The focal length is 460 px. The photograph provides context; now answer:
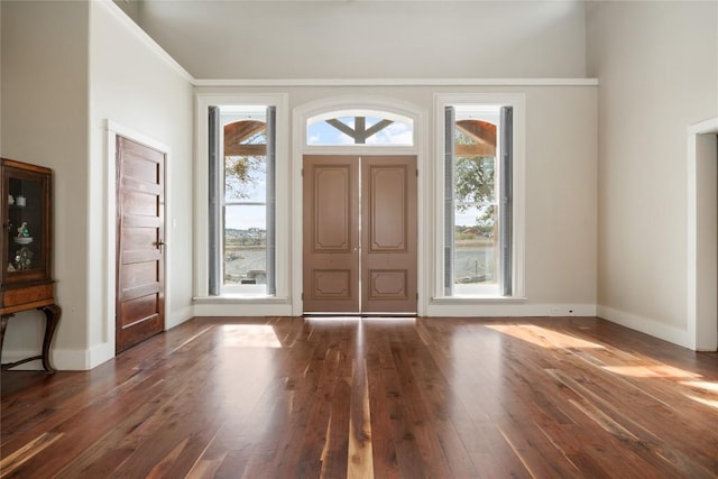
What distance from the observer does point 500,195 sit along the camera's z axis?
21.0 feet

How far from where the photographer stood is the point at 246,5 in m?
6.36

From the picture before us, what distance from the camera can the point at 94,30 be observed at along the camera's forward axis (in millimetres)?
3924

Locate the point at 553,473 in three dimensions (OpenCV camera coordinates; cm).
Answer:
(89, 107, 209)

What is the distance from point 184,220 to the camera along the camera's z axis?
19.5 ft

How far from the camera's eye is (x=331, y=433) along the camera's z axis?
2.53 meters

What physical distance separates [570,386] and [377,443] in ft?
5.68

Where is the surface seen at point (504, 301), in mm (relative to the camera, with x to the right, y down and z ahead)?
(1969, 836, 6215)

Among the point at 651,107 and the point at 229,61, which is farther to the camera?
the point at 229,61

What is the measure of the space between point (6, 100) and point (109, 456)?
3.18 metres

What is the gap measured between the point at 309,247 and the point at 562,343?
3.33 m

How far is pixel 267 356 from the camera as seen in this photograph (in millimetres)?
4211

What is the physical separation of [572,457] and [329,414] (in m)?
1.35

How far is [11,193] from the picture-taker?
3406mm

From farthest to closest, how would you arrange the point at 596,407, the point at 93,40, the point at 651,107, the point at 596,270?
the point at 596,270, the point at 651,107, the point at 93,40, the point at 596,407

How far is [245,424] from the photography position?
2654mm

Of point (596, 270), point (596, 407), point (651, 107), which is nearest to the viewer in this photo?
point (596, 407)

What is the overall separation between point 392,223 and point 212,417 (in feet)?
13.1

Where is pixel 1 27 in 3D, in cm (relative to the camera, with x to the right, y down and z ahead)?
(-299, -177, 383)

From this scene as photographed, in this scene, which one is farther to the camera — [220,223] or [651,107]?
[220,223]

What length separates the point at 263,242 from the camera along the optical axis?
640cm

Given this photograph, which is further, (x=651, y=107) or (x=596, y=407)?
(x=651, y=107)

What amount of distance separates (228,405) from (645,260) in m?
4.76
